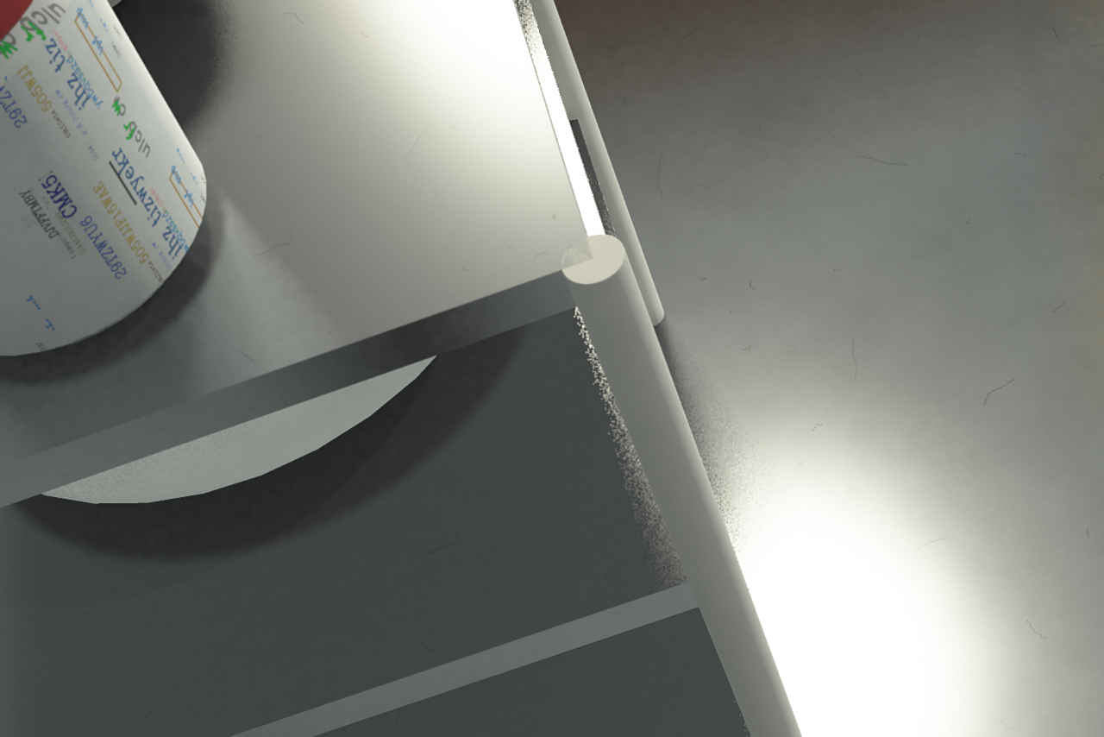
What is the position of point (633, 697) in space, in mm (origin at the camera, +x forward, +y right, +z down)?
(701, 29, 117)

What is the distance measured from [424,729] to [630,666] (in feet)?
0.26

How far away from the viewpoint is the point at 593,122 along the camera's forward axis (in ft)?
2.97

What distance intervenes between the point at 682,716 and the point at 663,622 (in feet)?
0.13

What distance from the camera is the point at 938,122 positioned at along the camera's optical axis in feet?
3.42

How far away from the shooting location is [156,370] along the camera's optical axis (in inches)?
18.73

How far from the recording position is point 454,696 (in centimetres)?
72.2

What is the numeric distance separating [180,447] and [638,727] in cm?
19.0

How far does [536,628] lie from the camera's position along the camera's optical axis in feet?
1.85

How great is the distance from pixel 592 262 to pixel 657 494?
8.7 cm

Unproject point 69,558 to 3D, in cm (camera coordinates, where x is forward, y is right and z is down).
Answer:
(63.0, -15.4, 6.1)

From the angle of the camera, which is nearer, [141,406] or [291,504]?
[141,406]

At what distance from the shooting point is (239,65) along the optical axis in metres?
0.54

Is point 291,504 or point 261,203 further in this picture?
point 291,504

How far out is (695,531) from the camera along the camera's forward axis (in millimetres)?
531

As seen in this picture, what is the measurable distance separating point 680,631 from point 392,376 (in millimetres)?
163

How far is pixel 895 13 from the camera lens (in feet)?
3.62

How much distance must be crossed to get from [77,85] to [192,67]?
103mm

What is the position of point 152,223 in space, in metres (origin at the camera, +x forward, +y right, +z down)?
(0.477, -0.096, -0.035)

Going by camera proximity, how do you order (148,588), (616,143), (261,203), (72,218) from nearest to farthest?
(72,218) → (261,203) → (148,588) → (616,143)

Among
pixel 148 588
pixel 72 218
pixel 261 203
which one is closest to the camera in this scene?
pixel 72 218

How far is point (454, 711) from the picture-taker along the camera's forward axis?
0.72 metres
